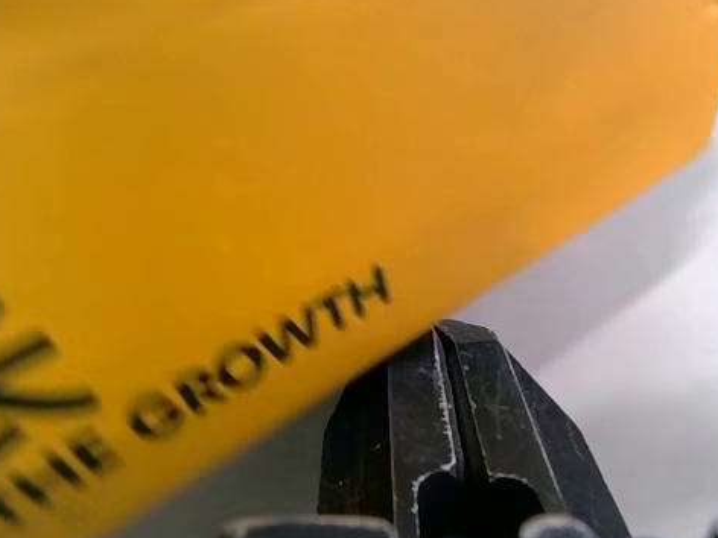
How far is the surface at column 286, row 412 from where the picture was taken? No need to be exact.
69 millimeters.

Say the depth of the surface at column 17, row 348. No need to be exact.
61 millimeters.

Can you tell if the surface at column 411, row 456 is closer to the camera than the surface at column 688, row 125? Write 1 for yes and 0 for no.
1

Determine the distance from the surface at column 17, row 348 to the surface at column 286, row 412. No need to be exact.
28 millimeters.

Camera-to-surface at column 3, row 468 range? No need to be exact.
62 millimeters.

Estimate the camera's range to the surface at column 449, row 365. No need to be exact.
73 millimeters.

